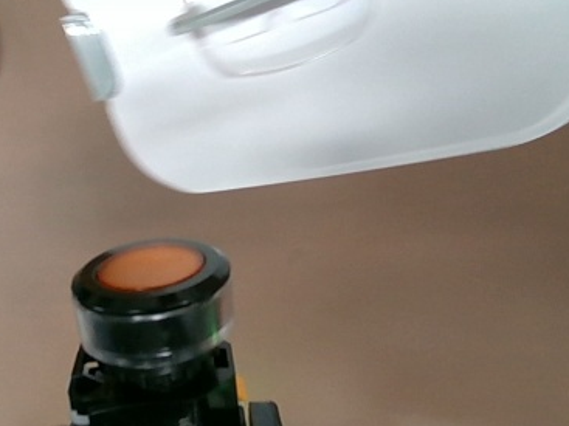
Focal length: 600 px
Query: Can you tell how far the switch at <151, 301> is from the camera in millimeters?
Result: 122 millimeters
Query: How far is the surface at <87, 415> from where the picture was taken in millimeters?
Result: 132 millimeters
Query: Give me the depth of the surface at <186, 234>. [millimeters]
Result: 685 millimeters
